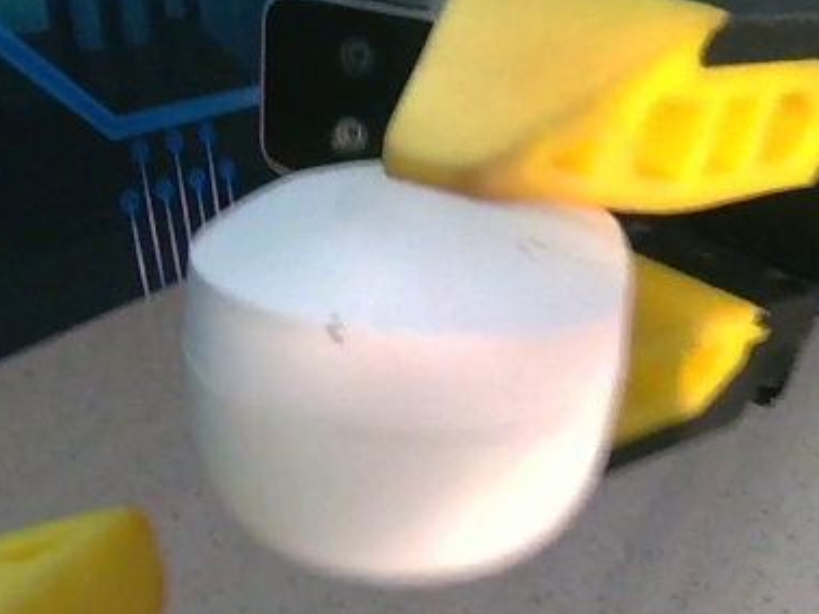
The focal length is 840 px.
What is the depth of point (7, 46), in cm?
58.6
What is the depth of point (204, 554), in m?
0.428
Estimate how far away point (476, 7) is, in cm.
10.2
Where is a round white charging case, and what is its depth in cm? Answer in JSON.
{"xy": [405, 349], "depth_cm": 7.4}
